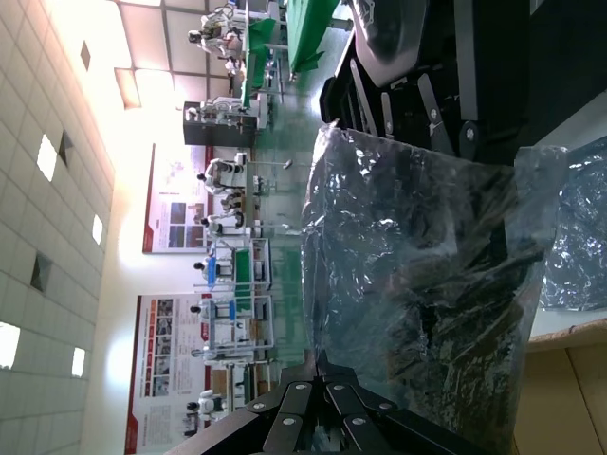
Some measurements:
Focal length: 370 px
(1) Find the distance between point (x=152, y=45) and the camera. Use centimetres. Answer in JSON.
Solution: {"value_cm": 717.7}
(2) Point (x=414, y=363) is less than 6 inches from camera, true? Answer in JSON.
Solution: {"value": false}
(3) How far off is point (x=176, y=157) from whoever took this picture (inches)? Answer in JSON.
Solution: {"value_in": 322.3}
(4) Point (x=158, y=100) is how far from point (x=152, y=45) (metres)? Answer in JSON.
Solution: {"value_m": 1.333}
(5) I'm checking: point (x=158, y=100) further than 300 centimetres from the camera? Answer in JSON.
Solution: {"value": true}
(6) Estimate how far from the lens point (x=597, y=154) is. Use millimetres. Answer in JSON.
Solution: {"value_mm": 397}
